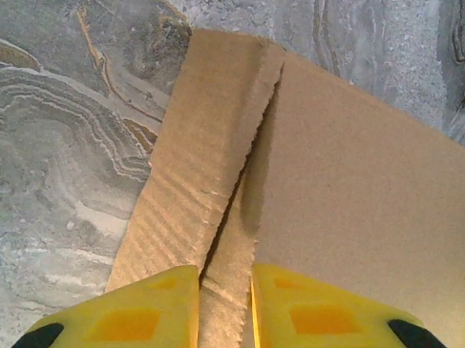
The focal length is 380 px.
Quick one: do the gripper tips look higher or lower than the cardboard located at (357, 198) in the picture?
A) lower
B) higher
A)

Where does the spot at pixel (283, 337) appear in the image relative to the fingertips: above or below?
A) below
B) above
A)

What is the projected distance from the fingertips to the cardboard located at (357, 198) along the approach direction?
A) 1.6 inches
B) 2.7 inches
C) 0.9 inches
A)

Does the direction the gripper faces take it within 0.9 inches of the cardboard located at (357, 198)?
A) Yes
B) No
B)

